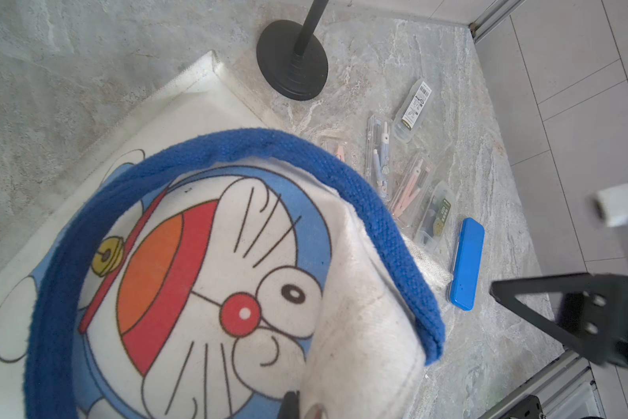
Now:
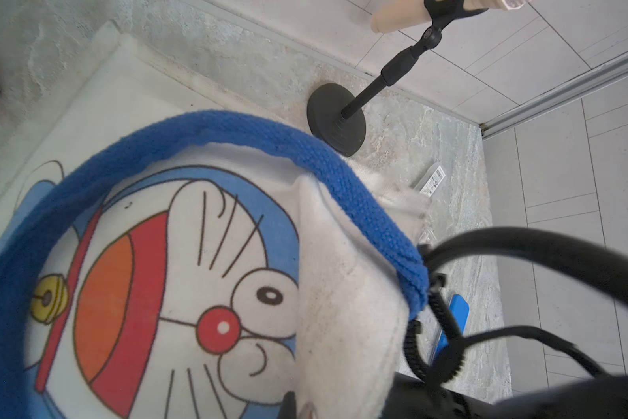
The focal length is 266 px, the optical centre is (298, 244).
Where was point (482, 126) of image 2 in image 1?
[472, 26]
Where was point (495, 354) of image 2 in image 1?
[525, 272]
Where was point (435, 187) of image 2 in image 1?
[421, 106]
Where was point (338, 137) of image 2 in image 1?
[296, 77]
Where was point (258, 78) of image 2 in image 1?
[196, 37]
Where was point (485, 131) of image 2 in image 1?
[476, 30]
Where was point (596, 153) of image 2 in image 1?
[615, 10]
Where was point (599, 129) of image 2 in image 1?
out of view
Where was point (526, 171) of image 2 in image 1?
[531, 62]
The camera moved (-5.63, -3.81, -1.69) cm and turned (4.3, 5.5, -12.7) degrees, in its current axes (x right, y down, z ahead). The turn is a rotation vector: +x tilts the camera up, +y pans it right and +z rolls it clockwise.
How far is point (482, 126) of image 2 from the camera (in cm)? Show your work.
Same point in image 1: (472, 26)
Lens distortion: small, but non-square pixels can throw off triangulation
Depth by eye ~ 69.3 cm
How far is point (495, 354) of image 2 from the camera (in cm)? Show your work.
Same point in image 1: (525, 272)
Lens distortion: small, but non-square pixels can throw off triangulation
Depth by eye ~ 60.4 cm
